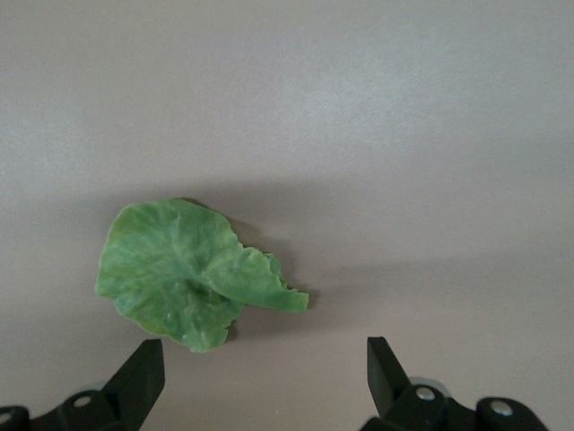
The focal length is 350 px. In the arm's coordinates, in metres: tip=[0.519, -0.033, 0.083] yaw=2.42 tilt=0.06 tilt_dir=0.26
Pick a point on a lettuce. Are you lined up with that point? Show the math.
Lettuce: at (178, 274)
Where the gripper would land: (276, 282)
Offset right in the picture: about -0.071 m
Offset up in the picture: about 0.005 m
Picture right, in the arm's axes = (cos(yaw), sin(yaw)) = (cos(2.42), sin(2.42)) = (-0.751, 0.661)
Picture up, in the arm's axes = (-sin(yaw), cos(yaw)) = (-0.661, -0.751)
Move = offset right * picture right + offset up * picture up = -0.071 * (-0.751, 0.661) + 0.005 * (-0.661, -0.751) = (0.050, -0.051) m
New position = tip + move = (0.519, -0.033) + (0.050, -0.051) = (0.569, -0.084) m
Length of the move = sqrt(0.050^2 + (-0.051)^2) = 0.071 m
Lined up (within 0.02 m)? 0.071 >= 0.02, so no
